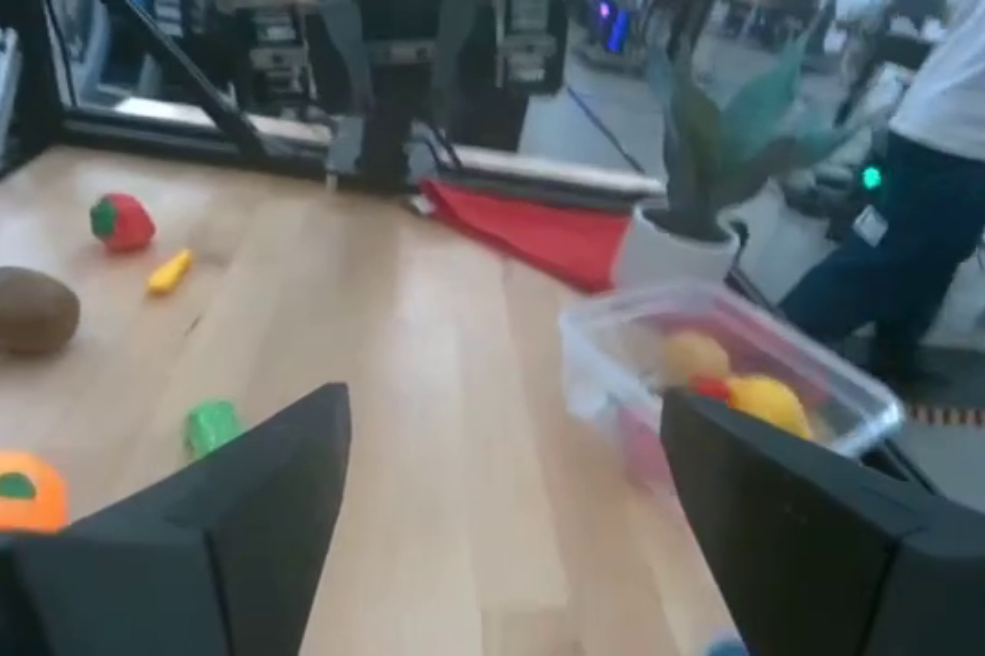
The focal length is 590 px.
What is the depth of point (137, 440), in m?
0.334
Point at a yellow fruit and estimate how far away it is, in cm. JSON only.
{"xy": [765, 398], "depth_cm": 40.3}
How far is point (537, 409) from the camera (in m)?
0.416
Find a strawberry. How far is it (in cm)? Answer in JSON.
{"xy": [119, 219], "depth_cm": 46.3}
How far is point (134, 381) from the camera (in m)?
0.368
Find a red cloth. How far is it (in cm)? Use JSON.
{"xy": [566, 239], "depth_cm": 62.9}
